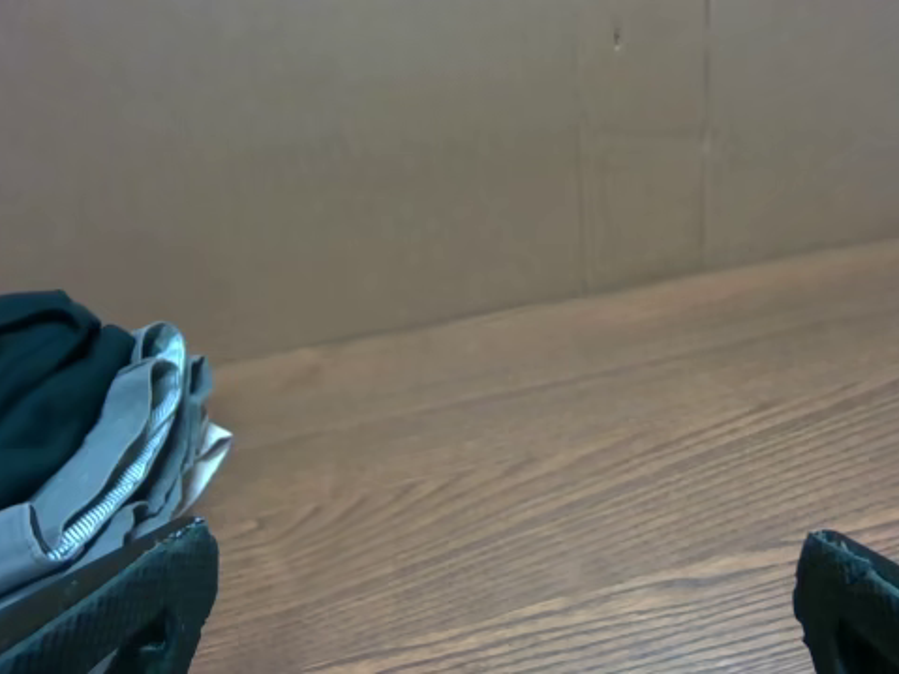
Input: In this picture, the cloth near (17, 361) is left of the gripper or right? Reply in plain English.
Output: left
Input: Checking: how far is the cloth near (17, 361) from my camera right now in inches? Reply in plain English.
Output: The camera is 13.8 inches from the cloth near (17, 361).
